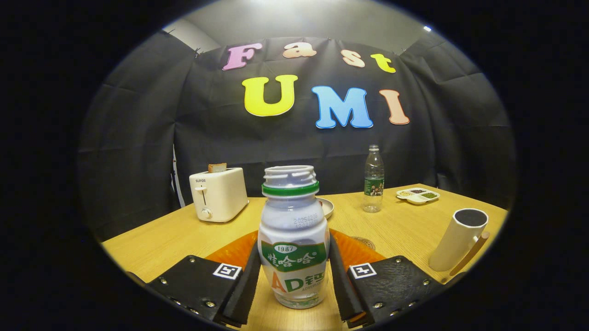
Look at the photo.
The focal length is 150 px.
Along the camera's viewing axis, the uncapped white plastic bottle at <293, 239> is 8.7cm out.
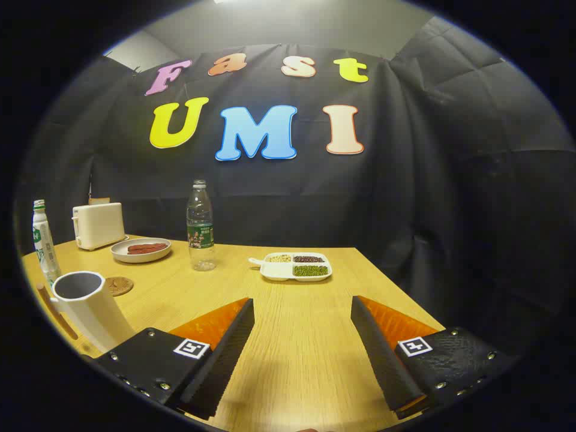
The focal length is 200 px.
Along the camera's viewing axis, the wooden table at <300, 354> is 16.4cm out.
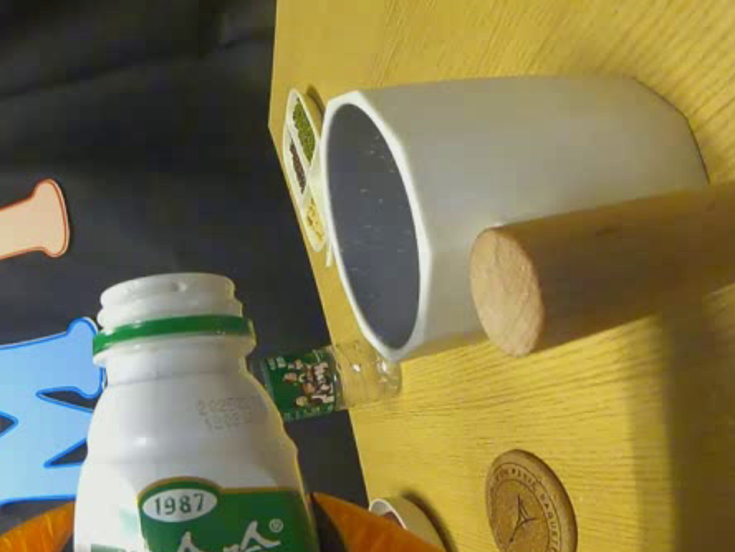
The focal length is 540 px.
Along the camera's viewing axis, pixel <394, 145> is 10.1cm out.
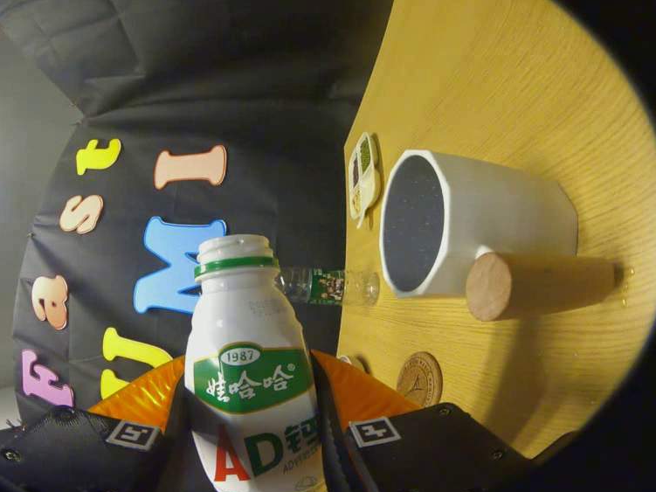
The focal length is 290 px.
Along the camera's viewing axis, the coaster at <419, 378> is 25.0cm out.
